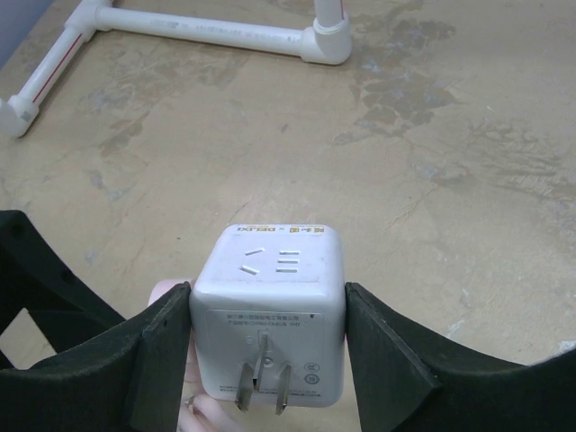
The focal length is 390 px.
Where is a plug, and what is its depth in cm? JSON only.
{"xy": [268, 290], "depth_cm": 13.3}
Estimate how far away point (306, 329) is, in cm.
13.3
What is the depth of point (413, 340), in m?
0.09
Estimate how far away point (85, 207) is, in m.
0.42
